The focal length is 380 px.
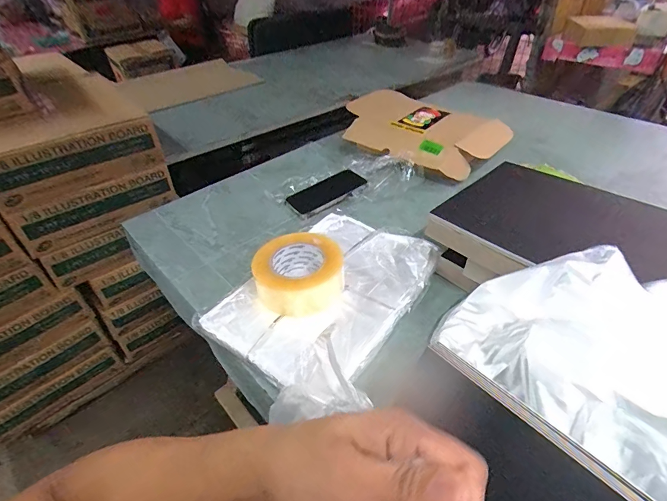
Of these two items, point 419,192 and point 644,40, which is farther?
point 644,40

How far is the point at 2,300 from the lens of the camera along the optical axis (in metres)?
1.11

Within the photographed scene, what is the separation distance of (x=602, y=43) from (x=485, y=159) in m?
1.51

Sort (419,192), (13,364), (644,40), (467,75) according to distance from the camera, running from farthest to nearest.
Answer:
1. (467,75)
2. (644,40)
3. (13,364)
4. (419,192)

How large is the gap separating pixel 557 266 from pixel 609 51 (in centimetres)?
192.7

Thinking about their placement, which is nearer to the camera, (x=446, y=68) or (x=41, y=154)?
(x=41, y=154)

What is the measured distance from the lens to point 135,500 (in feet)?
0.80

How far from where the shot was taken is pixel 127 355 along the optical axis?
1.45 m

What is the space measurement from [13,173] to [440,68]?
1.86 metres

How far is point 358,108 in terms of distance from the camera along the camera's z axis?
98.3cm

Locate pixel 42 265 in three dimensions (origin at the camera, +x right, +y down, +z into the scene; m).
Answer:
(-0.872, 0.045, 1.144)

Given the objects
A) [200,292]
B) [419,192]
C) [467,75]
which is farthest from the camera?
[467,75]

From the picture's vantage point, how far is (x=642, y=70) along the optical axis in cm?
178.6

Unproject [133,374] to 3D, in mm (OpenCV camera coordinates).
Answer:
(-794, 490, 1513)

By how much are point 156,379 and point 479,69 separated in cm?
256.0

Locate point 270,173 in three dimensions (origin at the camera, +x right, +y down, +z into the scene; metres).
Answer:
(-0.152, -0.185, 0.918)

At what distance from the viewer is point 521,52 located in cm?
215.5

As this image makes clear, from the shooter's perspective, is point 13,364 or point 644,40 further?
point 644,40

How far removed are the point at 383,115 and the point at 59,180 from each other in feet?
3.07

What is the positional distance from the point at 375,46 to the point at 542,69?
101.9cm

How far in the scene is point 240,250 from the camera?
27.96 inches

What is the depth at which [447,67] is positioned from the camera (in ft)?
6.53

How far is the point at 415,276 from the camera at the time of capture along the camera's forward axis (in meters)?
0.58
